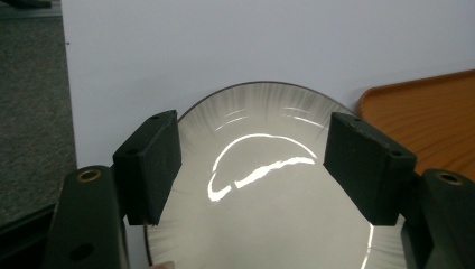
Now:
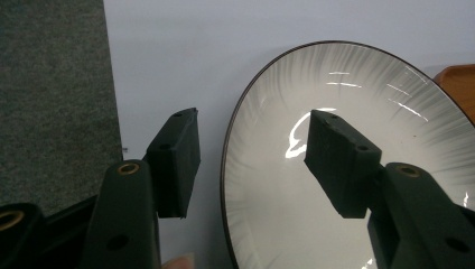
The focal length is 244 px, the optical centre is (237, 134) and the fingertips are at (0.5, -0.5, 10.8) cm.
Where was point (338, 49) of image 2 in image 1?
[256, 88]
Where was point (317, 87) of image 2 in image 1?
[245, 119]
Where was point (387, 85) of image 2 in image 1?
[306, 112]
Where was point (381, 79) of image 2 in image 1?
[300, 107]
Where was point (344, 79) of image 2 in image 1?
[268, 110]
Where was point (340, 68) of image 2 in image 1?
[262, 103]
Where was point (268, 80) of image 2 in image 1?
[194, 117]
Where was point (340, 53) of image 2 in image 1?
[258, 91]
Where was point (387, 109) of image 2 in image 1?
[311, 131]
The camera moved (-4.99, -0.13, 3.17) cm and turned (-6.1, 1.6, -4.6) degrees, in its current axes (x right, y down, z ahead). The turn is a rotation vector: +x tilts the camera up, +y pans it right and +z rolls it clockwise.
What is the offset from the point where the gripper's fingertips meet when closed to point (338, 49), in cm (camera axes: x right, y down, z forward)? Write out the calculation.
In image 1: (256, 88)
Lens distortion: small
Corrected for the turn = (256, 88) rotated by (6.1, -1.6, 4.6) degrees = (254, 62)
Parallax in x = 254 - 338 = -84 px
Pixels from centre = 254 - 237 = 17 px
Depth = (focal length × move right - pixels from centre × move ahead) / parallax = (244 × (-4.99) - 17 × 3.17) / (-84) = (-1217.56 - 53.89) / (-84) = -1271.45 / (-84) = 15.1 cm
Right of the camera = (x - centre x) × depth / focal length = (338 - 237) × 15.1 / 244 = 6.3 cm
Down from the camera = (y - centre y) × depth / focal length = (49 - 134) × 15.1 / 244 = -5.3 cm
Offset = (right, down, depth) - fingertips = (6.3, -5.3, 15.1) - (0.5, -0.5, 10.8) = (5.8, -4.8, 4.3) cm
Would the fingertips close on that exact spot? no
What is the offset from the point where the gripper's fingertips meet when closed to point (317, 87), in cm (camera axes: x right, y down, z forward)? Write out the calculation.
In image 1: (245, 119)
Lens distortion: small
Corrected for the turn = (245, 119) rotated by (6.1, -1.6, 4.6) degrees = (240, 93)
Parallax in x = 240 - 317 = -77 px
Pixels from centre = 240 - 237 = 3 px
Depth = (focal length × move right - pixels from centre × move ahead) / parallax = (244 × (-4.99) - 3 × 3.17) / (-77) = (-1217.56 - 9.51) / (-77) = -1227.07 / (-77) = 15.9 cm
Right of the camera = (x - centre x) × depth / focal length = (317 - 237) × 15.9 / 244 = 5.2 cm
Down from the camera = (y - centre y) × depth / focal length = (87 - 134) × 15.9 / 244 = -3.1 cm
Offset = (right, down, depth) - fingertips = (5.2, -3.1, 15.9) - (0.5, -0.5, 10.8) = (4.7, -2.6, 5.1) cm
Would the fingertips close on that exact spot? no
